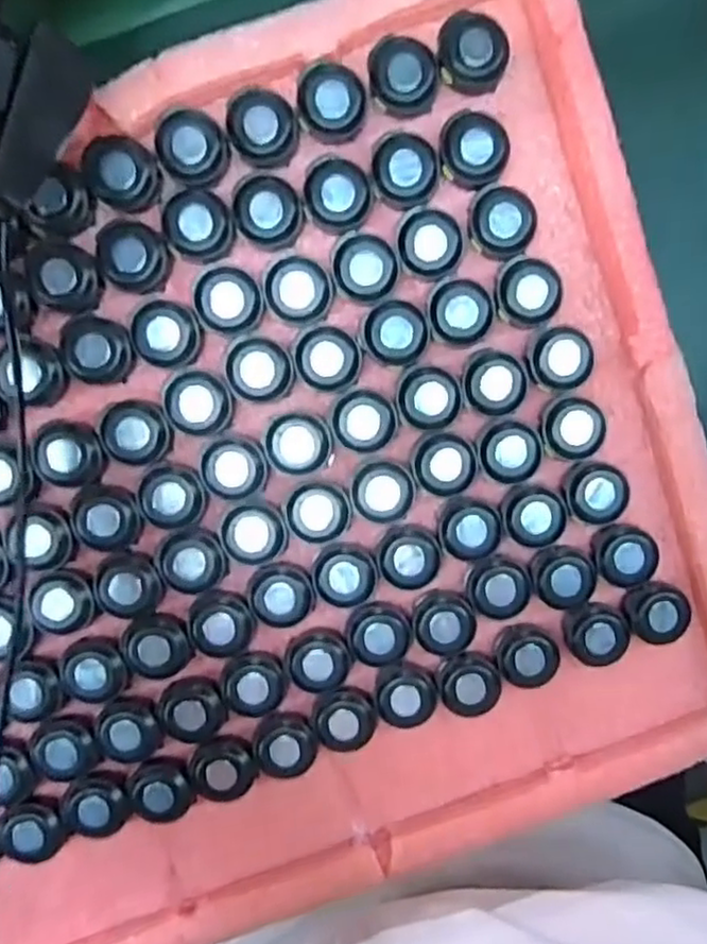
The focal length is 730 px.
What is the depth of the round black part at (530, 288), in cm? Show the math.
Edges: (530, 258), (530, 325)
Real span ≈ 3.0 cm
Span in the image = 325 - 258 = 67 px
Depth = focal length · real span / span in the image = 730 · 3.0 / 67 = 32.7 cm
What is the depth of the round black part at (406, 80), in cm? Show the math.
Edges: (402, 36), (402, 114)
Real span ≈ 3.3 cm
Span in the image = 114 - 36 = 78 px
Depth = focal length · real span / span in the image = 730 · 3.3 / 78 = 30.9 cm
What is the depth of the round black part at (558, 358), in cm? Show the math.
Edges: (530, 358), (593, 358)
Real span ≈ 2.8 cm
Span in the image = 593 - 530 = 63 px
Depth = focal length · real span / span in the image = 730 · 2.8 / 63 = 32.4 cm
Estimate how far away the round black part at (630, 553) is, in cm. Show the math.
Edges: (593, 557), (659, 557)
Real span ≈ 3.1 cm
Span in the image = 659 - 593 = 66 px
Depth = focal length · real span / span in the image = 730 · 3.1 / 66 = 34.3 cm
